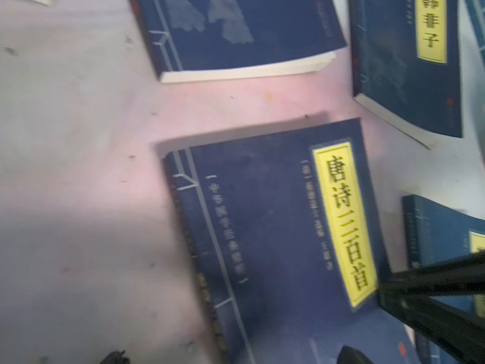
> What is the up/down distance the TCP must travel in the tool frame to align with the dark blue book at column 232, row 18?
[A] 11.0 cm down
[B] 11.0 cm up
[B]
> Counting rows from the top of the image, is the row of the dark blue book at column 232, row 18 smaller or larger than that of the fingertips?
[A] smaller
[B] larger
[A]
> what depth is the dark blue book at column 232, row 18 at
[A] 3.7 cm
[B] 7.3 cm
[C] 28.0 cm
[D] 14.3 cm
[D]
